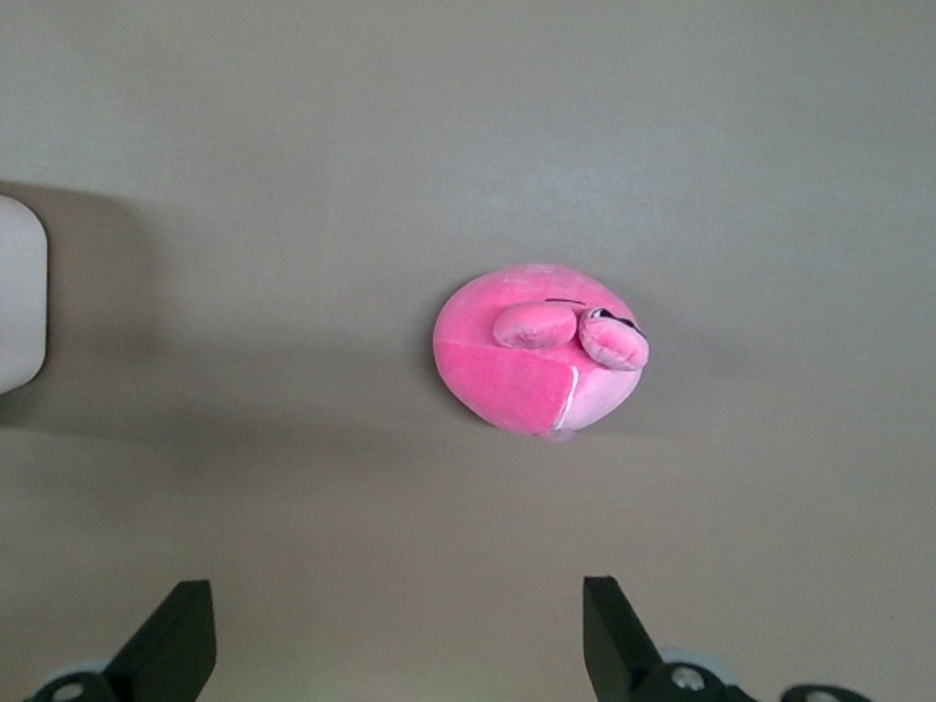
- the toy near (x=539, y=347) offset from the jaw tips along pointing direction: 32 cm
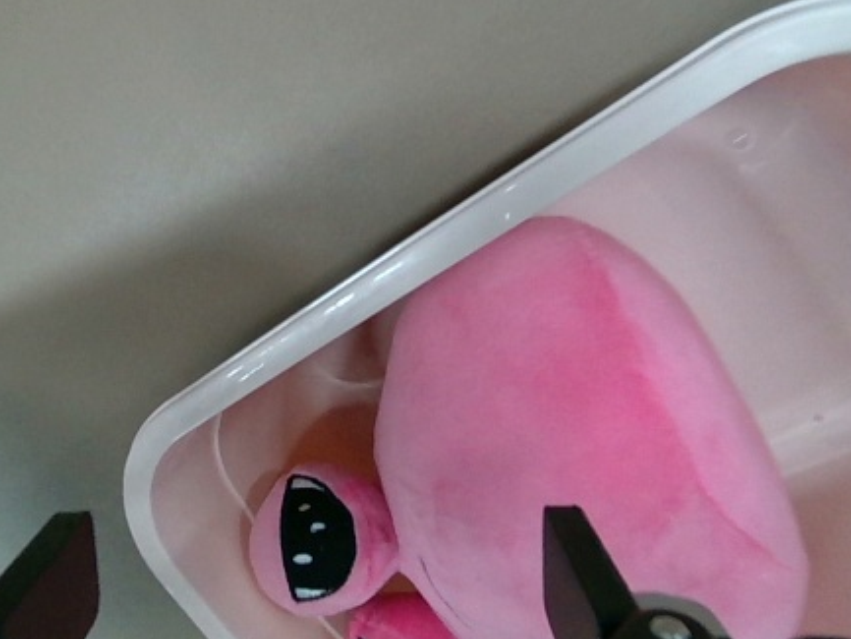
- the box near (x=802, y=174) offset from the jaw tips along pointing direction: 15 cm
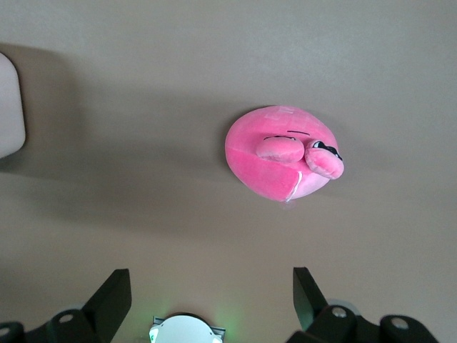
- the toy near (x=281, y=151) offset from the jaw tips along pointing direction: 18 cm
